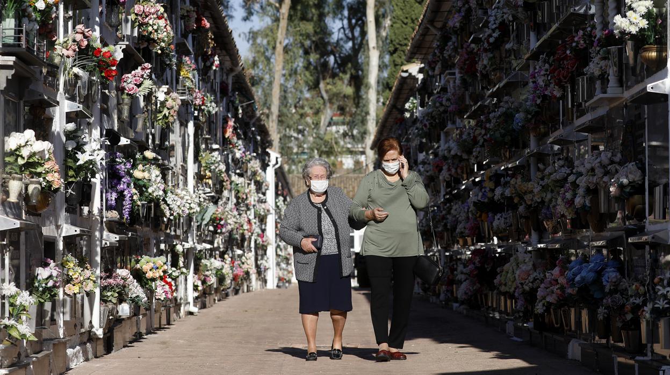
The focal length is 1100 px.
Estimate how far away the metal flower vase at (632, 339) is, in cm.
1145.3
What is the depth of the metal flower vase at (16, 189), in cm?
1082.0
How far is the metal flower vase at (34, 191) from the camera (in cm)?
1125.8
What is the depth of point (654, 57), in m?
10.977
